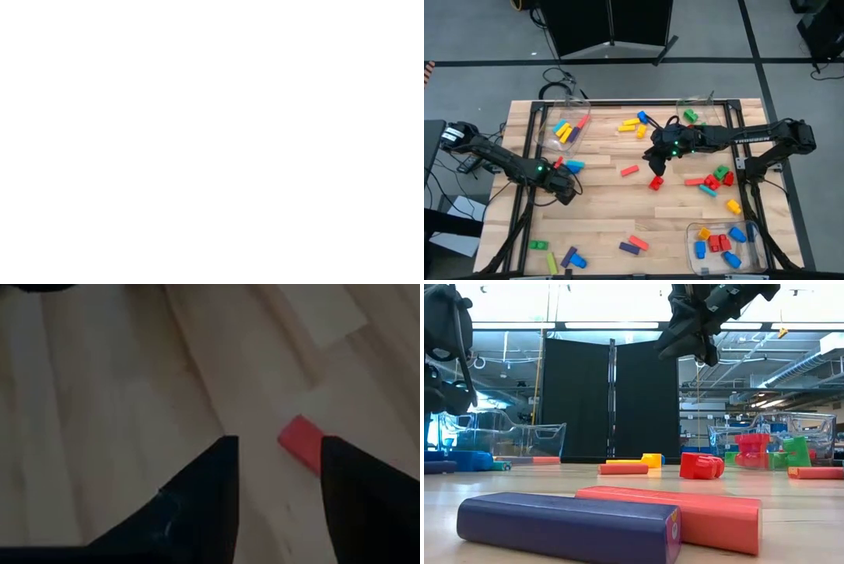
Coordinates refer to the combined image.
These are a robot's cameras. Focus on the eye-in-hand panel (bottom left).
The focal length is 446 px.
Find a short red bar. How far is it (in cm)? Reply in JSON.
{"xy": [300, 442], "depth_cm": 29.7}
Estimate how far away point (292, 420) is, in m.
0.308
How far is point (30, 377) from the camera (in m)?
0.445
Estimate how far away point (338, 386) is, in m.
0.319
